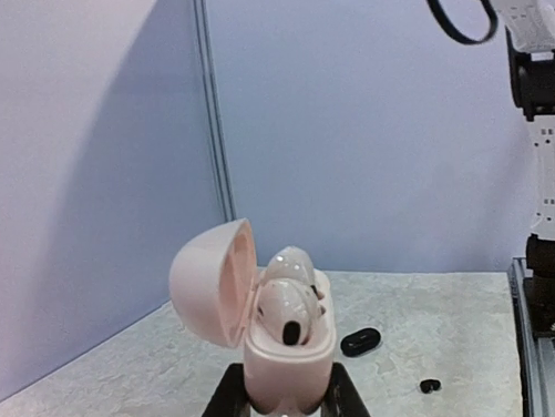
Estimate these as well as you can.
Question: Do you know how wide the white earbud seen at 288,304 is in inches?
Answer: Roughly 0.6 inches.

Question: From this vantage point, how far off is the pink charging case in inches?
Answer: Roughly 3.3 inches.

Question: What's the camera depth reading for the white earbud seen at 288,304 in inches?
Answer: Roughly 3.2 inches.

